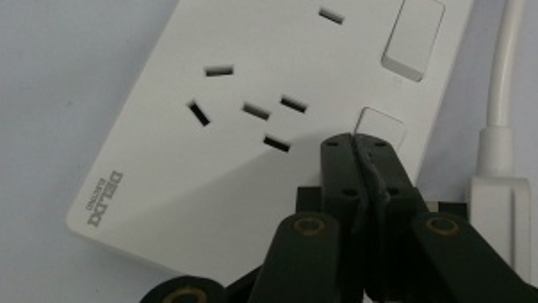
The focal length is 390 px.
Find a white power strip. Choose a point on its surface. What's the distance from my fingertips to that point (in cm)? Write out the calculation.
Where the fingertips would meet: at (359, 189), depth ≈ 11.4 cm
White power strip: at (305, 50), depth ≈ 11.5 cm
Forward = object depth − fingertip depth = 11.5 − 11.4 = 0.1 cm
Right of the fingertips ≈ -1.6 cm
Down from the fingertips ≈ -4.1 cm
Straight-line distance = √(forward² + right² + down²) = √(0.1² + (-1.6)² + (-4.1)²) = 4.4 cm
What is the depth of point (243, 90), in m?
0.110
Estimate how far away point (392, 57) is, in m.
0.117
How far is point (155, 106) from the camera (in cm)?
10.6
